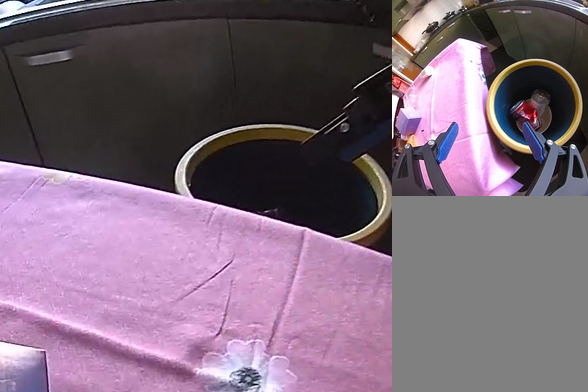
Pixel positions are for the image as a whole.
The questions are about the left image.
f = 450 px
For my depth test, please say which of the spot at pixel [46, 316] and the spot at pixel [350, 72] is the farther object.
The spot at pixel [350, 72].
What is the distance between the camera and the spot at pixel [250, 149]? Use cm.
55.1 cm.
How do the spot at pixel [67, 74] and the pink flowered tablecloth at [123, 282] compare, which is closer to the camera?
The pink flowered tablecloth at [123, 282].
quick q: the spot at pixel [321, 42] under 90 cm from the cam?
Yep.
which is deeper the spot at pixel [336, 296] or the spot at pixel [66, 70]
The spot at pixel [66, 70].
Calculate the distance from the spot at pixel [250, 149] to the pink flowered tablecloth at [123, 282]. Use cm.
31.4 cm.
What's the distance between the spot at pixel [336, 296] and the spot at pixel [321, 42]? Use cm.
52.9 cm.
